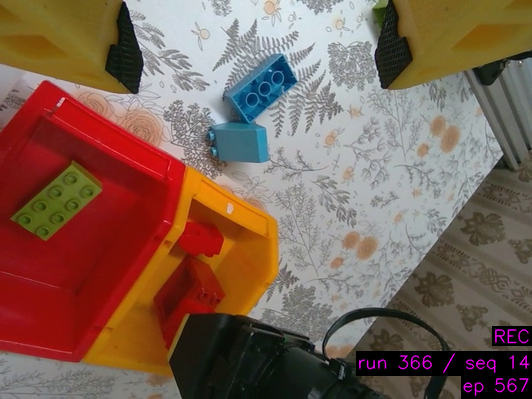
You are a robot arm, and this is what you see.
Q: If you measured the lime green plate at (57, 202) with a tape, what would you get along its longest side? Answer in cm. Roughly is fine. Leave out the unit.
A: 7
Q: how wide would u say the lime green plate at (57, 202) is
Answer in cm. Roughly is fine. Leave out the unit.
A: 3
